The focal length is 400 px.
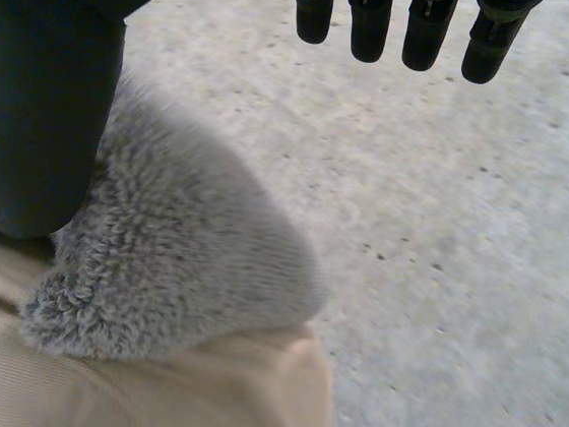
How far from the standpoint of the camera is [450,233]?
525mm

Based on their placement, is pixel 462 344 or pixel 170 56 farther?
pixel 170 56

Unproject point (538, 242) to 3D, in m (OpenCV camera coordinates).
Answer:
(0.327, 0.037, 0.506)

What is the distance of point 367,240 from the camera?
54.2 cm

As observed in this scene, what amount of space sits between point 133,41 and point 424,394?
2.173 feet

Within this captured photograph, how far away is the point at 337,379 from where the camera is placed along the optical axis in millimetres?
535

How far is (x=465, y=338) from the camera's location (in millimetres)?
512

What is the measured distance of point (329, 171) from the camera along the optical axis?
557 mm

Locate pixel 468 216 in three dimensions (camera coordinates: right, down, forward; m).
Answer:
(0.244, 0.003, 0.522)

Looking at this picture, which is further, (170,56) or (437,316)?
(170,56)

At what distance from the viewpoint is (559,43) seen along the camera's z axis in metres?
0.520

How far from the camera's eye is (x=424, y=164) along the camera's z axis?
537 mm

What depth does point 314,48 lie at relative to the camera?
572 millimetres

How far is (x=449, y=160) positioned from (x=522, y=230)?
13.0 cm

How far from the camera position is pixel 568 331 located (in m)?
0.493

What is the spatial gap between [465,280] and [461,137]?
7.47 inches

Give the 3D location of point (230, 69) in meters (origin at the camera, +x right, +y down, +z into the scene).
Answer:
(-0.080, -0.214, 0.591)

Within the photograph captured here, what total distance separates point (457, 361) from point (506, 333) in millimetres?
71

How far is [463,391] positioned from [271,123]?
1.444 feet

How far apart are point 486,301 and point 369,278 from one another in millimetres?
152
